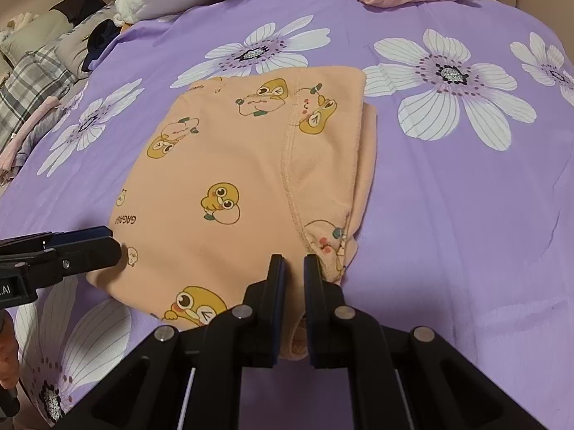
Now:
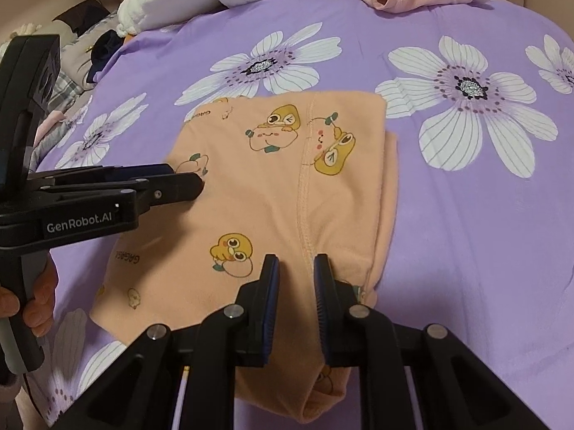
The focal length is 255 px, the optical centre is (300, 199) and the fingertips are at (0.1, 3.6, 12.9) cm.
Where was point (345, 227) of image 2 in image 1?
[326, 175]
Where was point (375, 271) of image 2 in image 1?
[355, 218]
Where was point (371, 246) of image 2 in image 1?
[350, 190]
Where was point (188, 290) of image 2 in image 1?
[182, 242]
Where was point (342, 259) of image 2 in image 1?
[323, 203]
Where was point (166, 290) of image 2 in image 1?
[162, 244]
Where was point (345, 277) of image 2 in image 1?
[326, 220]
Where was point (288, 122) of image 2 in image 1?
[276, 93]
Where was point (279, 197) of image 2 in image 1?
[265, 152]
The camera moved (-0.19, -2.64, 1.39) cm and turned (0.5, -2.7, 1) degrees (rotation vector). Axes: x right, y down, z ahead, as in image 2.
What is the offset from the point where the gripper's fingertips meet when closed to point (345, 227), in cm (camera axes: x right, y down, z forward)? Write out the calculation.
In image 1: (326, 175)
Lens distortion: small
Without the rotation = (326, 175) rotated by (-0.5, 2.7, -1) degrees = (338, 177)
Parallax in y = 177 - 227 = -50 px
Pixels from centre = 177 - 199 = -22 px
Depth = (focal length * move down - pixels from centre * move ahead) / parallax = (255 * (-2.64) - (-22) * 1.39) / (-50) = (-673.2 - (-30.58)) / (-50) = -642.62 / (-50) = 12.9 cm
Right of the camera = (x - centre x) * depth / focal length = (345 - 300) * 12.9 / 255 = 2.3 cm
Down from the camera = (y - centre y) * depth / focal length = (227 - 199) * 12.9 / 255 = 1.4 cm
Offset = (right, down, depth) - fingertips = (2.3, 1.4, 12.9) - (0.1, 3.6, 12.9) = (2.2, -2.2, 0.0) cm
Would the fingertips close on that exact spot? no
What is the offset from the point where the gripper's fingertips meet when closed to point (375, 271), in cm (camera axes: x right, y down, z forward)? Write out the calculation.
In image 1: (355, 218)
Lens distortion: too large to triangulate
Estimated depth ≈ 12.5 cm
Right of the camera ≈ 3.9 cm
Down from the camera ≈ 3.8 cm
Offset = (right, down, depth) - fingertips = (3.9, 3.8, 12.5) - (0.1, 3.6, 12.9) = (3.8, 0.2, -0.4) cm
Would the fingertips close on that exact spot? maybe
